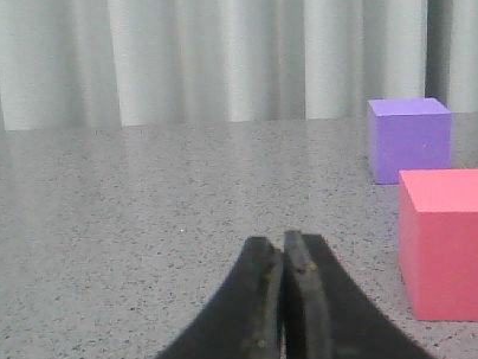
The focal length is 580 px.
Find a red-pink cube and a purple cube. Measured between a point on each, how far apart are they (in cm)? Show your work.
Red-pink cube: at (471, 224), depth ≈ 28.0 cm
Purple cube: at (411, 129), depth ≈ 47.3 cm
Offset across the image ≈ 5.2 cm
Depth offset = 47.3 − 28.0 = 19.3 cm
Straight-line distance = √(offset across the image² + depth offset²) = √(5.2² + 19.3²) = 20.0 cm
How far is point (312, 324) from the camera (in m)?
0.09
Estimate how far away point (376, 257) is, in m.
0.36
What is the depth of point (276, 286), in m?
0.10
